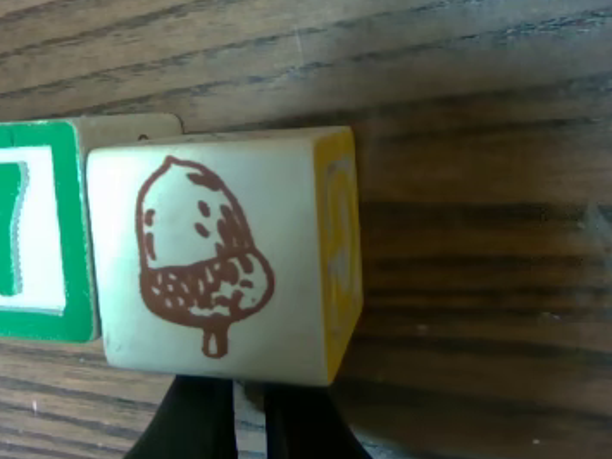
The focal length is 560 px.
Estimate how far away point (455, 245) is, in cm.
8.8
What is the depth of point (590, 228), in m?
0.082
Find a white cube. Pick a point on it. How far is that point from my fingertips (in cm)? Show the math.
Where the fingertips would meet: pixel (265, 356), depth ≈ 9.5 cm
White cube: pixel (224, 207), depth ≈ 6.7 cm
Ahead = object depth - fingertip depth = 6.7 - 9.5 = -2.8 cm
Right of the fingertips ≈ -0.5 cm
Down from the fingertips ≈ -2.8 cm
Distance = sqrt(ahead^2 + right^2 + down^2) = sqrt((-2.8)^2 + (-0.5)^2 + (-2.8)^2) = 4.0 cm
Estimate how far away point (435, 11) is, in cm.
8.6
